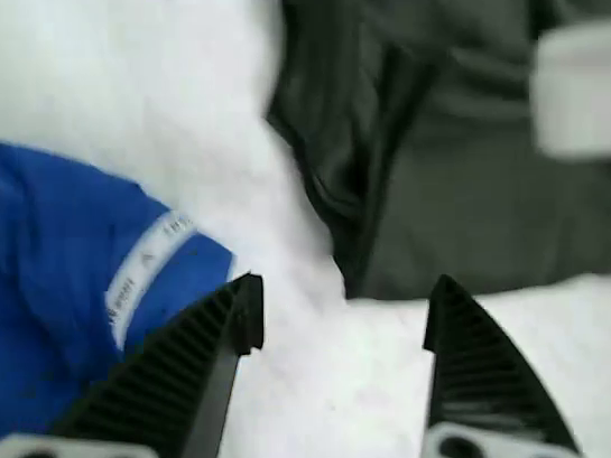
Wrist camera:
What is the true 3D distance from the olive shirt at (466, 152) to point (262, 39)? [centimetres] Best guess: 8.3 centimetres.
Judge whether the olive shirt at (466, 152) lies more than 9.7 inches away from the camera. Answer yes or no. no
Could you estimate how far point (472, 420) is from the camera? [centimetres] It's 8.4 centimetres away.
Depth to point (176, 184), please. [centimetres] Approximately 19.0 centimetres.
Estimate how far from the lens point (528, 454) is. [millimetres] It's roughly 75 millimetres from the lens.
